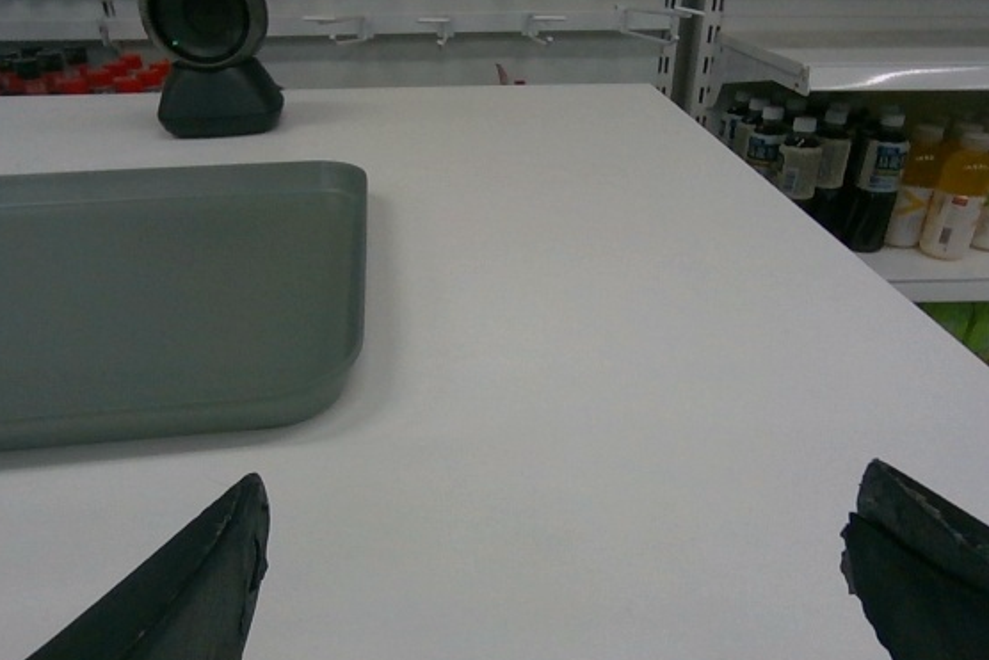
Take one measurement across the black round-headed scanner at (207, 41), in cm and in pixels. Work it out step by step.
Real span: about 7.9 cm
Opposite edges: (165, 49), (266, 31)
Apparent span = sqrt((266 - 165)^2 + (49 - 31)^2) = 103 px
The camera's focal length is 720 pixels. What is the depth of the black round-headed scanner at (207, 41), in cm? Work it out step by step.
Depth = focal length * real span / apparent span = 720 * 7.9 / 103 = 55.2 cm
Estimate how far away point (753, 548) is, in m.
0.209
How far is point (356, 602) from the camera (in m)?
0.192
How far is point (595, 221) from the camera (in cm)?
43.3
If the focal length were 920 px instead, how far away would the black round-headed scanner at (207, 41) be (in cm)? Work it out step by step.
Depth = focal length * real span / apparent span = 920 * 7.9 / 103 = 70.6 cm
